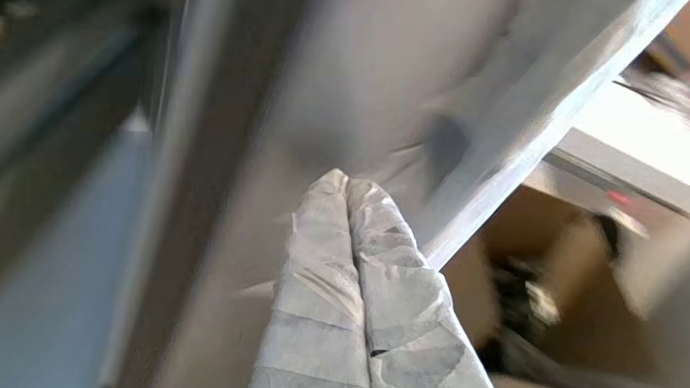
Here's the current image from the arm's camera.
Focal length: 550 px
Judging by eye, the spot at (x=7, y=292) is 387 mm from the camera.
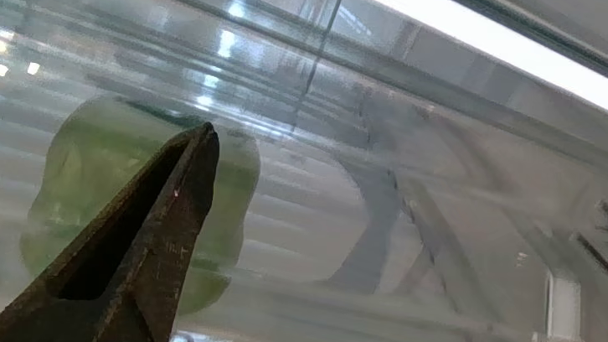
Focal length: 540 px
Judging by eye, the spot at (x=189, y=192) is 109 mm from the camera.
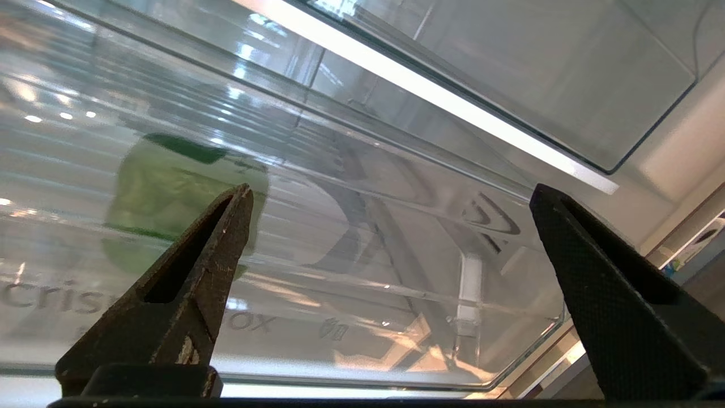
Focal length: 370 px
Judging by eye, the spot at (x=627, y=207) is 228 mm from the camera.
